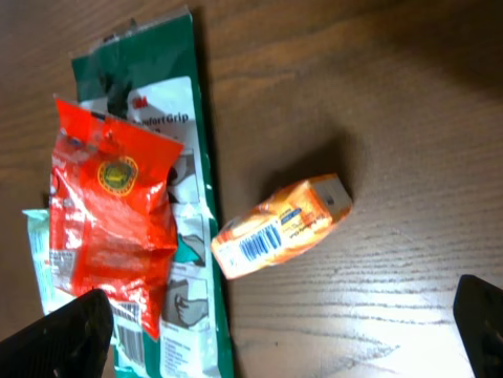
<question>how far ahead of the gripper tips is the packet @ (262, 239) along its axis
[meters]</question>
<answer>I'd say 0.080 meters.</answer>
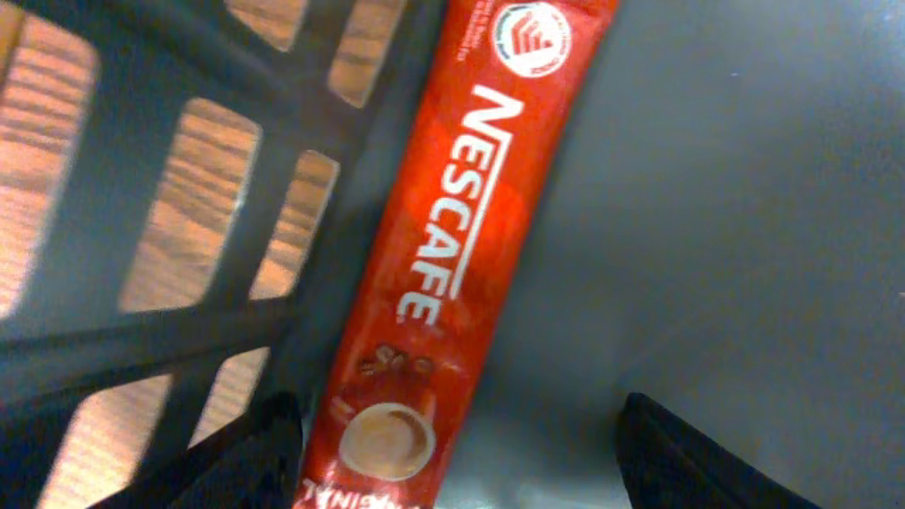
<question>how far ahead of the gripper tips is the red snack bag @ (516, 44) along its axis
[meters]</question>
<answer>I'd say 0.021 meters.</answer>
